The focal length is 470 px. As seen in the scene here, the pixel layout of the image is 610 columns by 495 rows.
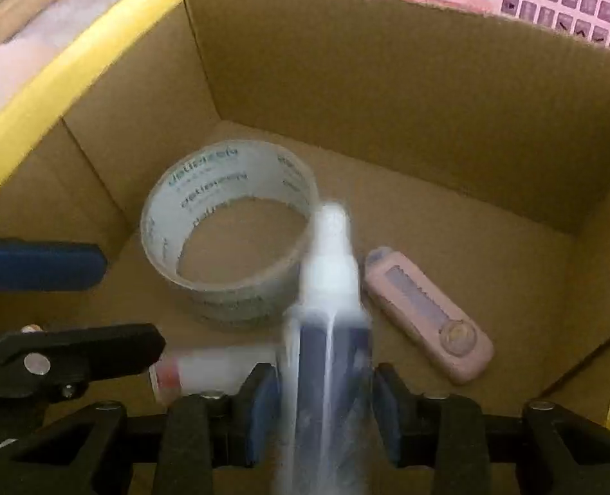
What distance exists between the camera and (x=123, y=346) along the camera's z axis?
133mm

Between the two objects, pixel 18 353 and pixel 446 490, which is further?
pixel 18 353

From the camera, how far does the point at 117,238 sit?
0.258 metres

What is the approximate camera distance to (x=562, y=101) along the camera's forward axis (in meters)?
0.174

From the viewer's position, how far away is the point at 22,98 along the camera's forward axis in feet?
0.551

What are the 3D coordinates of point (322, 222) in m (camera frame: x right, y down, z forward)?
(0.006, -0.008, 0.164)

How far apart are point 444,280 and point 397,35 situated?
0.120 meters

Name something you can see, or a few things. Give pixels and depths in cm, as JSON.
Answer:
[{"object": "pink oblong plastic case", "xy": [428, 328], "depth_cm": 20.6}]

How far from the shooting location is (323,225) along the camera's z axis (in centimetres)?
16.3

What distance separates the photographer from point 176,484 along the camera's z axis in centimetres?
6.3

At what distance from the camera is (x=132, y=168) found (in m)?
0.249

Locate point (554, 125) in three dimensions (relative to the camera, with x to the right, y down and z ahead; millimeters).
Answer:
(108, -54, 185)

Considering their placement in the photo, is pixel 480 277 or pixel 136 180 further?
pixel 136 180

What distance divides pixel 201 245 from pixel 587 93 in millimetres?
204

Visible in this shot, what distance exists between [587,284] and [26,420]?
0.202 meters

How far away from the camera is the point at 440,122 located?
22.1cm

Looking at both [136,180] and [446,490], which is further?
[136,180]

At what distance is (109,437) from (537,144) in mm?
204
